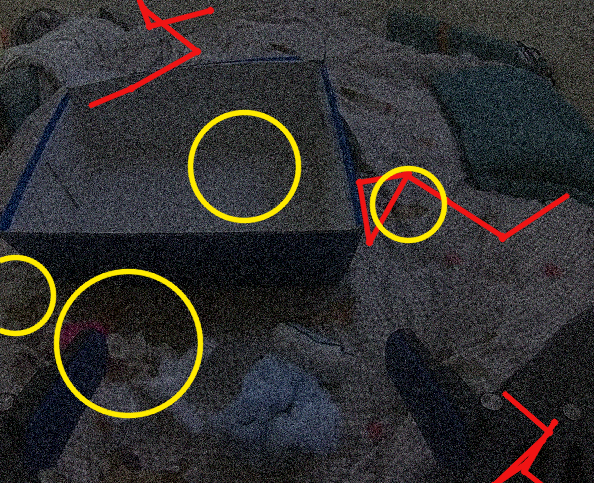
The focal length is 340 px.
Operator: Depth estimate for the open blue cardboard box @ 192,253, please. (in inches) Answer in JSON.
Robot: {"answer_in": 10.1}
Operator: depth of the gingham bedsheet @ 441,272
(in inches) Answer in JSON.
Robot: {"answer_in": 12.7}
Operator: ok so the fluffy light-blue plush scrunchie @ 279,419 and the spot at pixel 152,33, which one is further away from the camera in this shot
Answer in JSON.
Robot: {"answer": "spot at pixel 152,33"}
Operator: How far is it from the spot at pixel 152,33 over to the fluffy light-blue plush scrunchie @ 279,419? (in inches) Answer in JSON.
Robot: {"answer_in": 61.3}
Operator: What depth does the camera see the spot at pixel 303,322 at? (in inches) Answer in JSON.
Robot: {"answer_in": 11.5}
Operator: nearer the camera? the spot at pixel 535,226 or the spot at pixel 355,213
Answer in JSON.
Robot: {"answer": "spot at pixel 355,213"}
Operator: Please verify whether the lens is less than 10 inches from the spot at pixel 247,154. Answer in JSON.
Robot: {"answer": false}
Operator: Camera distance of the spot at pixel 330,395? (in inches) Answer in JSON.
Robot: {"answer_in": 8.2}
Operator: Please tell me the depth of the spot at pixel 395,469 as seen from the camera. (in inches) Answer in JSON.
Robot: {"answer_in": 7.0}
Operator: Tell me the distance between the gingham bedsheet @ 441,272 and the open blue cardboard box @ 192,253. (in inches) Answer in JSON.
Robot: {"answer_in": 9.5}
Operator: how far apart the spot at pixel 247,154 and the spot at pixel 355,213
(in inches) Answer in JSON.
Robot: {"answer_in": 8.8}
